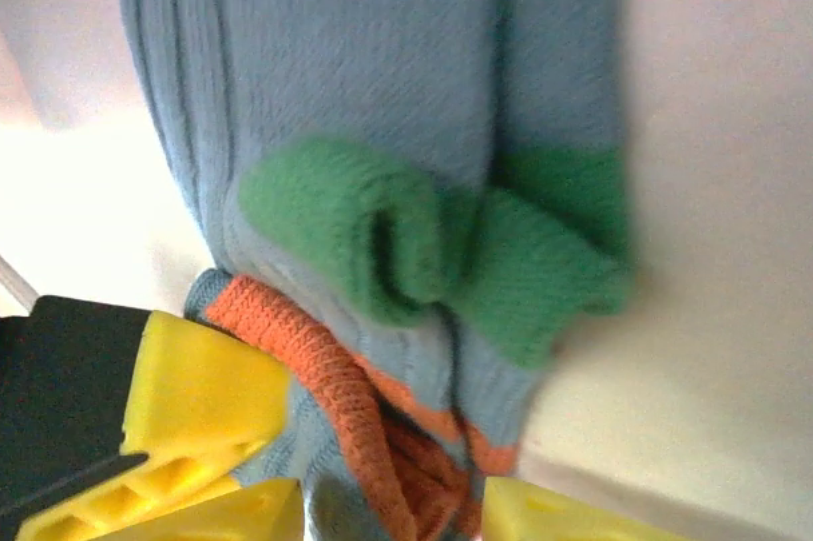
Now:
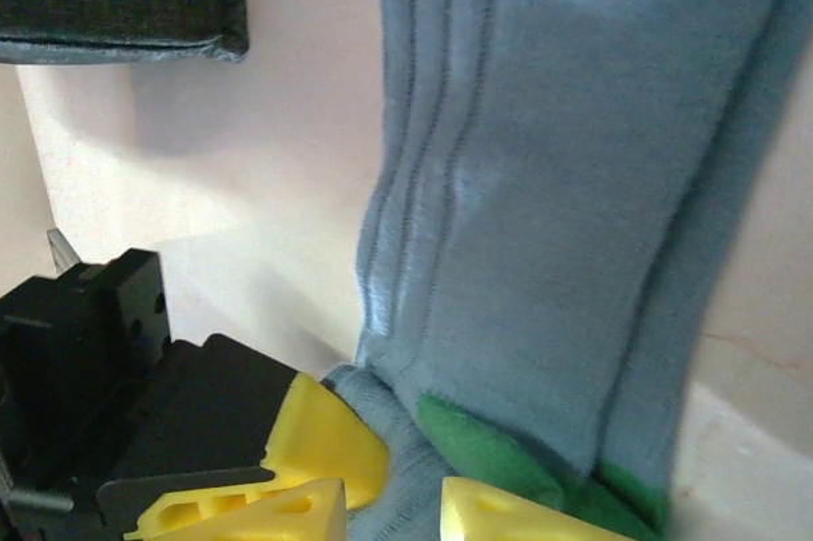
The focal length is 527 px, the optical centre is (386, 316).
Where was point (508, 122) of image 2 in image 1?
out of view
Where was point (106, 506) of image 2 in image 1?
moved
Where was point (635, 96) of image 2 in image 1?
out of view
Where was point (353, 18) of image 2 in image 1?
out of view
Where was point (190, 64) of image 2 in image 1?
out of view
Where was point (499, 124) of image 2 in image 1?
out of view
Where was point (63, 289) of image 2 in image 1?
out of view
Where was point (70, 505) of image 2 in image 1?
out of view
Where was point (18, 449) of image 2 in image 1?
out of view
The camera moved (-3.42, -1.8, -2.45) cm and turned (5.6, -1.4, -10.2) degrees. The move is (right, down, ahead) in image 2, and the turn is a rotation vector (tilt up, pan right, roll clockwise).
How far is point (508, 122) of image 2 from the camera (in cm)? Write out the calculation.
In image 1: out of view, so can't triangulate
Depth by eye ≈ 11.4 cm
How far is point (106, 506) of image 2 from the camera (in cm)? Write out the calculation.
In image 1: it moved, so can't triangulate
Depth by eye ≈ 12.1 cm
